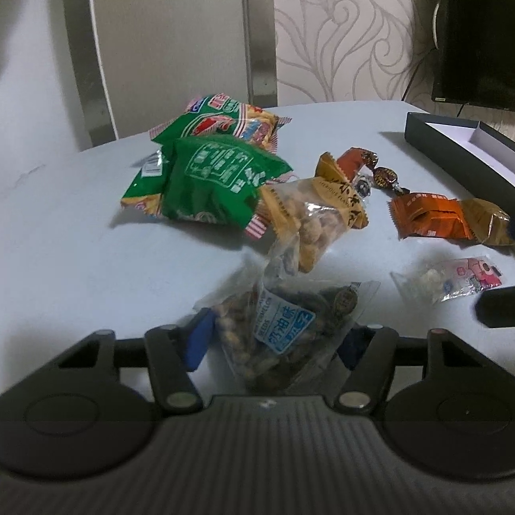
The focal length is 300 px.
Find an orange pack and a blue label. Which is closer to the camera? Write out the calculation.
Orange pack: at (431, 217), depth ≈ 20.1 cm
Blue label: at (284, 325), depth ≈ 12.2 cm
Compare the depths: 12.2 < 20.1
Closer: blue label
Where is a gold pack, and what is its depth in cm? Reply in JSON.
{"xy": [491, 221], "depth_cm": 18.6}
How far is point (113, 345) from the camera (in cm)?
8.1
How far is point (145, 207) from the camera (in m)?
0.217
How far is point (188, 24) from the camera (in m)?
0.391
